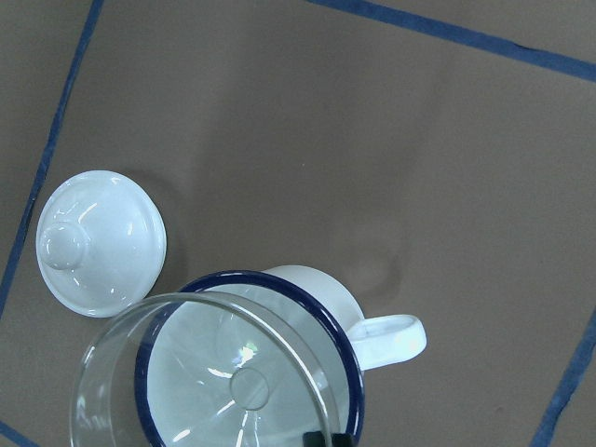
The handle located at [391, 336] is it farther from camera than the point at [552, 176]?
No.
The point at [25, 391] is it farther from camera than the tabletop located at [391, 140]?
Yes.
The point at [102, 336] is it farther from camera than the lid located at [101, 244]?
No.
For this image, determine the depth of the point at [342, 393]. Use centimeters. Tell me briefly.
The estimated depth of the point at [342, 393] from the camera is 18.8 centimeters.
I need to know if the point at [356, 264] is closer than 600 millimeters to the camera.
Yes.
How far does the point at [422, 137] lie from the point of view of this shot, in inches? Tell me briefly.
The point at [422, 137] sits 10.6 inches from the camera.
